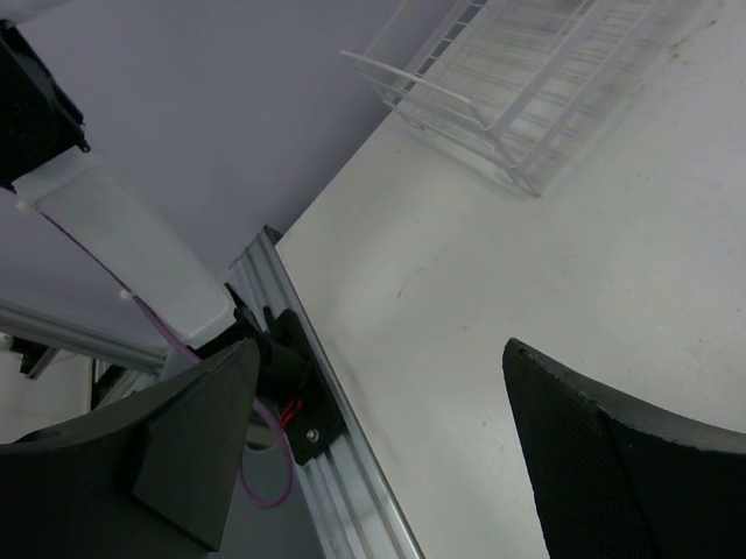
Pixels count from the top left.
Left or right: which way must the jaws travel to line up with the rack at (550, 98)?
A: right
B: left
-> A
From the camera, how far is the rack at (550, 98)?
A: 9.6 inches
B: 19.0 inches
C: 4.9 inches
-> B
